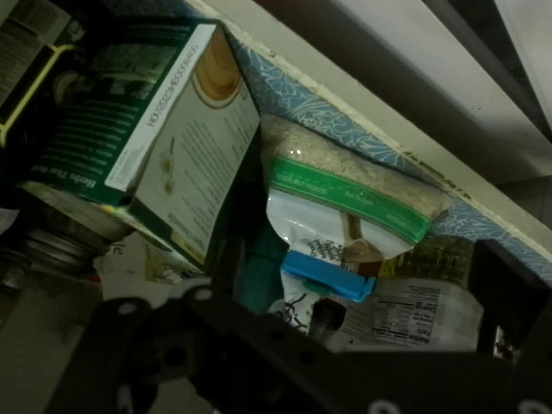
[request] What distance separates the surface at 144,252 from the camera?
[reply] 0.235 meters
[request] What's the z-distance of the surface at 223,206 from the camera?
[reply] 0.255 meters
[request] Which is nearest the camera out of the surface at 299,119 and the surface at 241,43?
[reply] the surface at 241,43
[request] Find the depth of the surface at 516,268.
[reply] 0.132 meters
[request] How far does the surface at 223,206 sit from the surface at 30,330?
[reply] 0.280 meters
